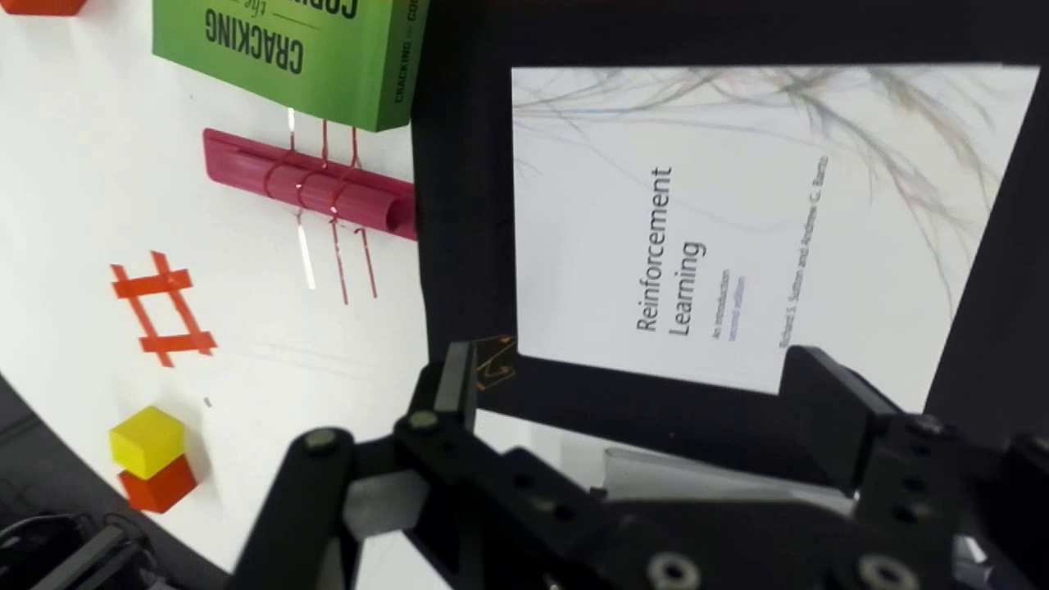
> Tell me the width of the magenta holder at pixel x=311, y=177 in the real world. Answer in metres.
0.042
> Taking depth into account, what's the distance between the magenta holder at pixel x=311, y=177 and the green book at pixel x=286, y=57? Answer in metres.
0.095
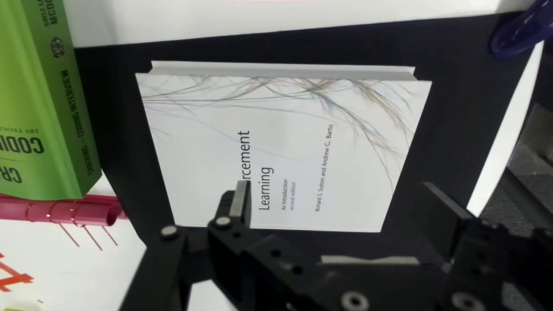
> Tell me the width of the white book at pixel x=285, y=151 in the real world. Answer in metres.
0.236
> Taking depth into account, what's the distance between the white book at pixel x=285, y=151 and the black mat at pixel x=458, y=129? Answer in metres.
0.179
